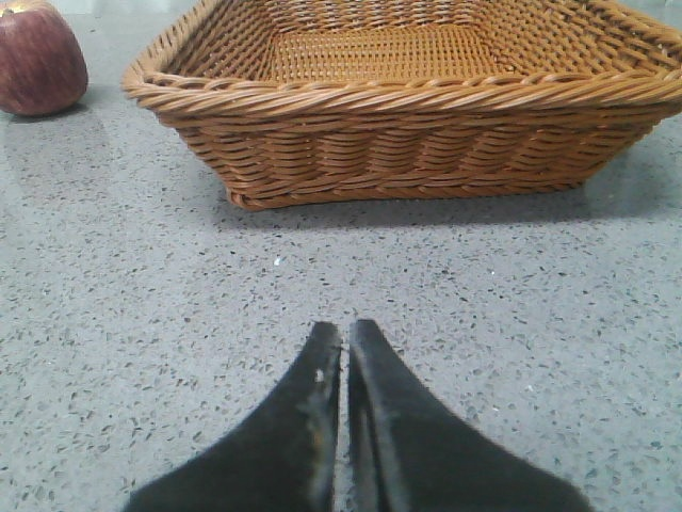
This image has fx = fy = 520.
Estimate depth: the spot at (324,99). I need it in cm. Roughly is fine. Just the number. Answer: 19
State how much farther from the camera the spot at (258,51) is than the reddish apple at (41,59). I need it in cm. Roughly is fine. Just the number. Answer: 6
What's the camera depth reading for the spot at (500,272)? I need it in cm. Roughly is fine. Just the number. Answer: 21
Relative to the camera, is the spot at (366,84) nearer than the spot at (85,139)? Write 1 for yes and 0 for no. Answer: 1
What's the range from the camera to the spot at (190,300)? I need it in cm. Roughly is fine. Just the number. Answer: 20
